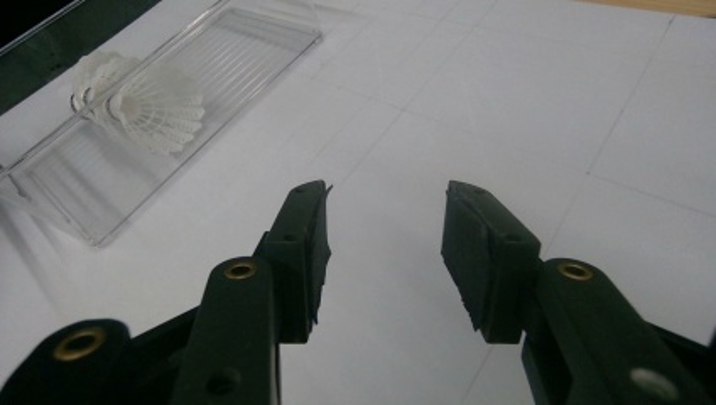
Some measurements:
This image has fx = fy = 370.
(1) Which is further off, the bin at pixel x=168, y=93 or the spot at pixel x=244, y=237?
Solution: The bin at pixel x=168, y=93
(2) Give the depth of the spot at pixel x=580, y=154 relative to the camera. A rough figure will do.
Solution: 21 centimeters
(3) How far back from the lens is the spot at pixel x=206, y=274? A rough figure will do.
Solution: 22 centimeters
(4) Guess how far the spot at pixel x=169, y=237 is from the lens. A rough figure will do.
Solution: 24 centimeters
